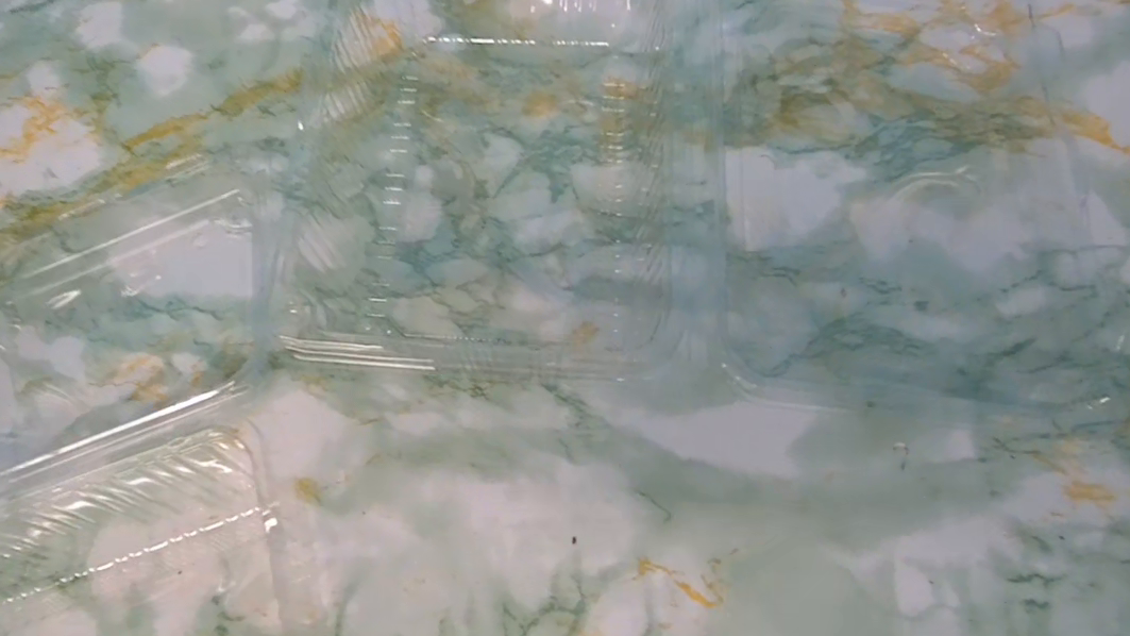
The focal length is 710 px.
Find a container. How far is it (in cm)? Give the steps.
Pixel: (500, 106)
Endpoints: (305, 111), (676, 166)
Span in the image = sqrt((676 - 305)**2 + (166 - 111)**2) = 375 px
Actual span ~ 16.6 cm
Distance from the camera = focal length * actual span / span in the image = 710 * 16.6 / 375 = 31.4 cm
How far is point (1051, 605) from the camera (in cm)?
21.1
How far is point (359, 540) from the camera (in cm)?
25.4
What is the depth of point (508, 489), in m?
0.251
